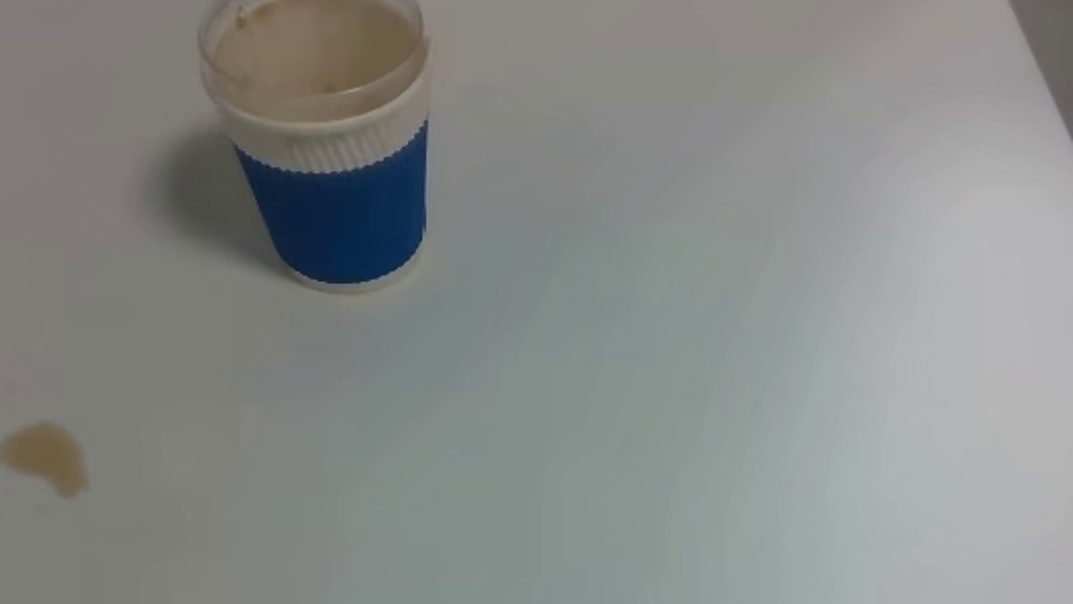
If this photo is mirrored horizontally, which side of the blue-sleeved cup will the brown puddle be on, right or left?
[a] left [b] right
b
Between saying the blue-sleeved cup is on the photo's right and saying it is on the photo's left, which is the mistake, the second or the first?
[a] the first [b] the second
a
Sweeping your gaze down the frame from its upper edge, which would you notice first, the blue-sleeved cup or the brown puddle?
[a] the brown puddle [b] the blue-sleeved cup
b
